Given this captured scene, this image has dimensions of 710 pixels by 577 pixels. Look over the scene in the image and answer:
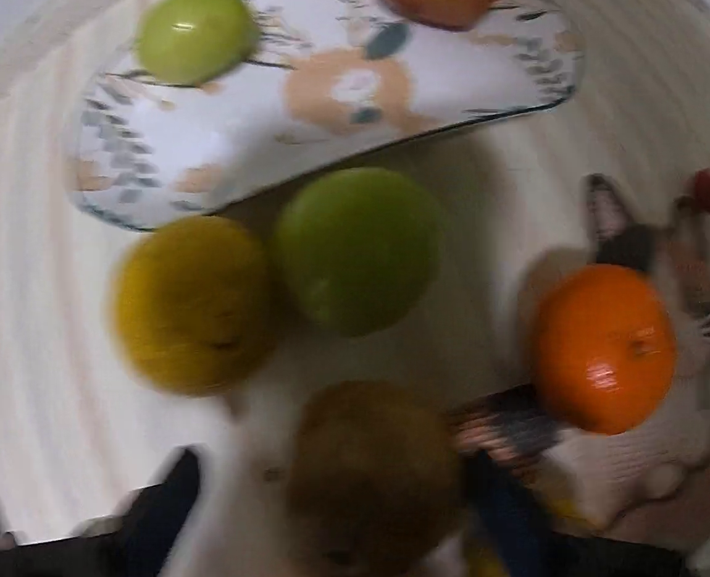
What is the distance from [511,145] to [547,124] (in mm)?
30

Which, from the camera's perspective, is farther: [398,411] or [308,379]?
[308,379]

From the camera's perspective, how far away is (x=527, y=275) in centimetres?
15.3

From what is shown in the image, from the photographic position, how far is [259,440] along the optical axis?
0.147m

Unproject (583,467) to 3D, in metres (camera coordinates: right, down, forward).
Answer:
(0.106, 0.076, 0.134)

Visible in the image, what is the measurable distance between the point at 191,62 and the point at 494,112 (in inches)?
5.47

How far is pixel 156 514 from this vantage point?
65mm

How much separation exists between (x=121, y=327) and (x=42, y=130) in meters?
0.237

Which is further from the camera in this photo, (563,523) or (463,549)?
(463,549)

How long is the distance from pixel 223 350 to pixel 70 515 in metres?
0.168

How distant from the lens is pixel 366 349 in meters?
0.151

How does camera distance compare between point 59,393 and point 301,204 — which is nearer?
point 301,204

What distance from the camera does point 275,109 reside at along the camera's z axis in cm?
17.0

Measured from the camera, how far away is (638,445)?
0.134 metres

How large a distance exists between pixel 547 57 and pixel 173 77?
190 millimetres

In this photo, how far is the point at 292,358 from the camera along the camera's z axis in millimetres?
153

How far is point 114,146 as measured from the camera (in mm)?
168

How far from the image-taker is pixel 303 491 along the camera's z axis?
0.288 feet

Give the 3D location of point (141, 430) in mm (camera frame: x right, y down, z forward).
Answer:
(-102, 65, 150)

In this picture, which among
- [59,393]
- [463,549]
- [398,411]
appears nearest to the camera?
[398,411]

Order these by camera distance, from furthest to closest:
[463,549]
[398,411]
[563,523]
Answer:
[463,549], [398,411], [563,523]

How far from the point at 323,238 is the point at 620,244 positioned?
0.147m

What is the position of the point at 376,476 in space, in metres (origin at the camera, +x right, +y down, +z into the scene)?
(0.006, 0.046, 0.086)
